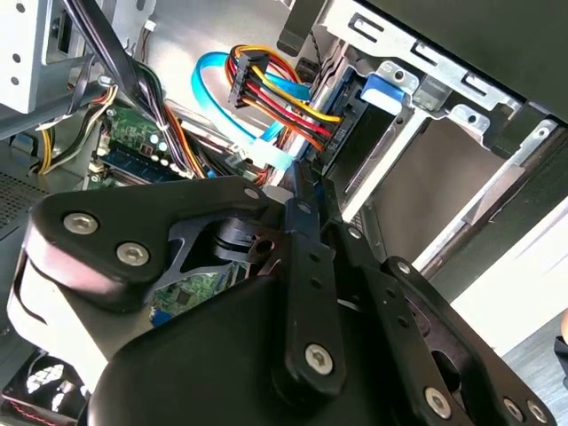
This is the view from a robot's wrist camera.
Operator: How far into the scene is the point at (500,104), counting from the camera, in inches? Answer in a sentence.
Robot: Measured from the camera, the point at (500,104) is 5.4 inches away.
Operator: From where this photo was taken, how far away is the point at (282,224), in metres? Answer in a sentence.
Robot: The camera sees the point at (282,224) at a depth of 0.113 metres.
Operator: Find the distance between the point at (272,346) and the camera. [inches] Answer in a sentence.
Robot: In camera coordinates, the point at (272,346) has a depth of 2.7 inches.
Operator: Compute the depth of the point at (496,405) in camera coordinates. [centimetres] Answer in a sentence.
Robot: The point at (496,405) sits 7.7 centimetres from the camera.
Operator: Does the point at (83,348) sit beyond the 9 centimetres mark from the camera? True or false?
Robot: false
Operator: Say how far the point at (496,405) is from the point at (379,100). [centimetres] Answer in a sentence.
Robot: The direct distance between the point at (496,405) and the point at (379,100) works out to 10.7 centimetres.
